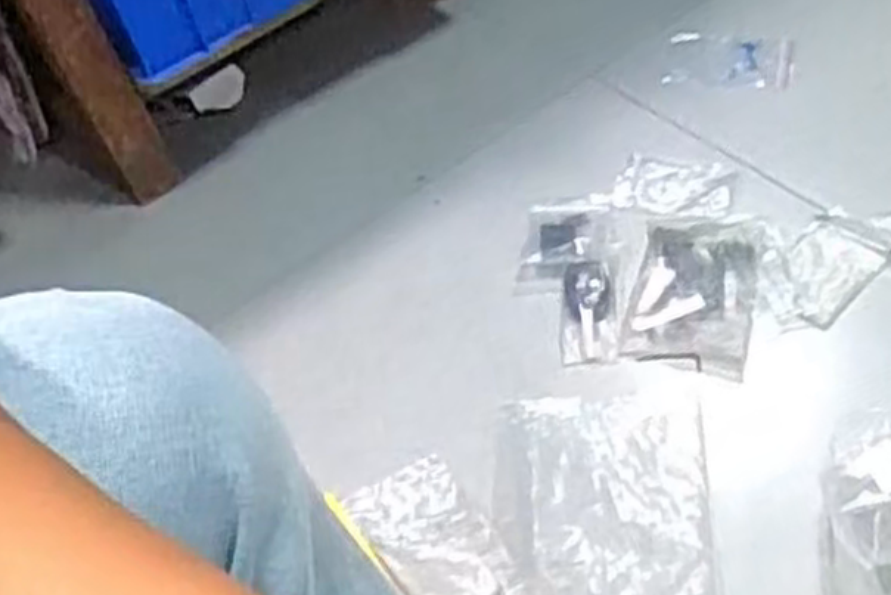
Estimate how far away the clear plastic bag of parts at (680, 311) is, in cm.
85.0
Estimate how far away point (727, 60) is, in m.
1.058
